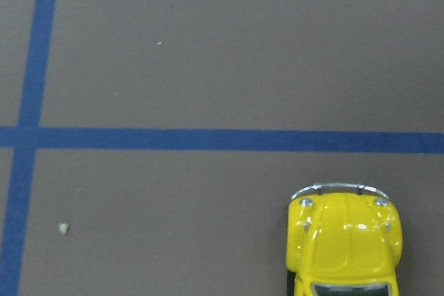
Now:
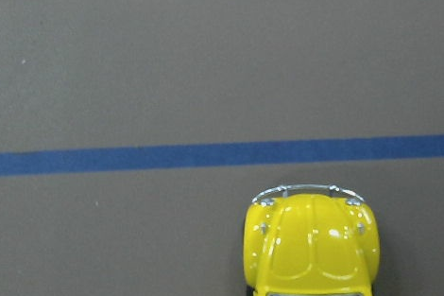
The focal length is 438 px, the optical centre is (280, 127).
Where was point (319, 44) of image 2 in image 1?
[430, 48]
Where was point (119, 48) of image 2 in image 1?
[247, 42]
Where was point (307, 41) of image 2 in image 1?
[419, 44]
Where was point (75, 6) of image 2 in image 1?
out of view
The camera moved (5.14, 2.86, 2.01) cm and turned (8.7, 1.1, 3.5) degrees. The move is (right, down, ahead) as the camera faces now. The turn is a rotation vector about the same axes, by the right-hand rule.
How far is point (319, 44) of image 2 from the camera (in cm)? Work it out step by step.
Match in image 1: (430, 48)
Lens distortion: small
Without the rotation = (430, 48) rotated by (-8.7, -1.1, -3.5) degrees = (415, 107)
Parallax in x = 415 - 319 = 96 px
Pixels from centre = 415 - 280 = 135 px
Depth = (focal length * move right - pixels from centre * move ahead) / parallax = (438 * 5.14 - 135 * 2.01) / 96 = (2251.32 - 271.35) / 96 = 1979.97 / 96 = 20.6 cm
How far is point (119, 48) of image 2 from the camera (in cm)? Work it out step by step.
Match in image 1: (247, 42)
Lens distortion: small
Without the rotation = (247, 42) rotated by (-8.7, -1.1, -3.5) degrees = (236, 112)
Parallax in x = 236 - 119 = 117 px
Pixels from centre = 236 - 280 = -44 px
Depth = (focal length * move right - pixels from centre * move ahead) / parallax = (438 * 5.14 - (-44) * 2.01) / 117 = (2251.32 - (-88.44)) / 117 = 2339.76 / 117 = 20.0 cm
